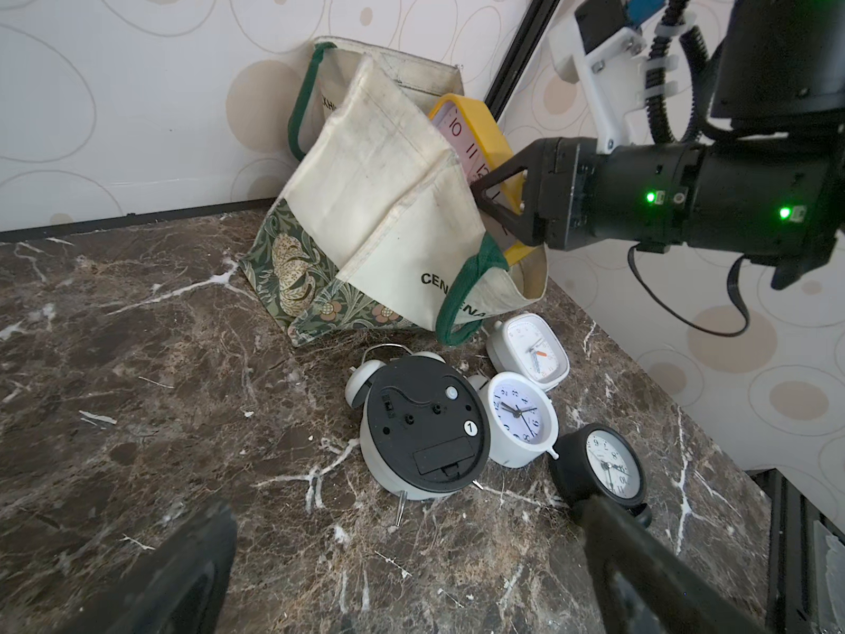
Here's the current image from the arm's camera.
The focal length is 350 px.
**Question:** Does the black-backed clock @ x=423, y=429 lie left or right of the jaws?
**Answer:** From what I can see, right.

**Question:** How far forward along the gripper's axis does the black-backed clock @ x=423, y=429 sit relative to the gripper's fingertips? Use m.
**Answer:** Approximately 0.169 meters.

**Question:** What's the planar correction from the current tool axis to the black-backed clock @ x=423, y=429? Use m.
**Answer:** It's 0.012 meters right and 0.131 meters down.

